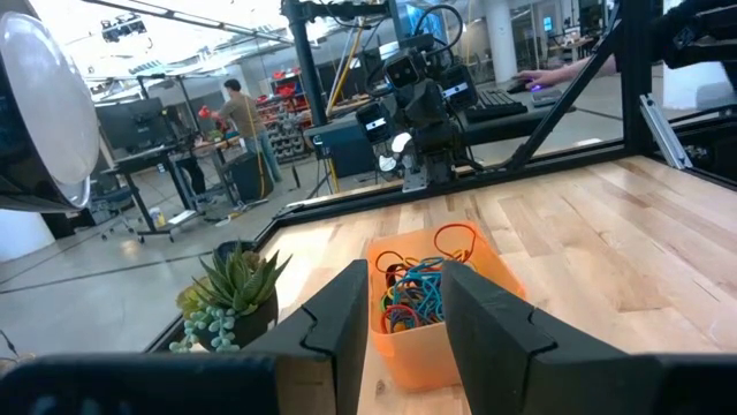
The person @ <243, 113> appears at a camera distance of 11 feet.
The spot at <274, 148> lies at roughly 12 feet from the camera.
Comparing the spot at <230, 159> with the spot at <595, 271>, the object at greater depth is the spot at <230, 159>.
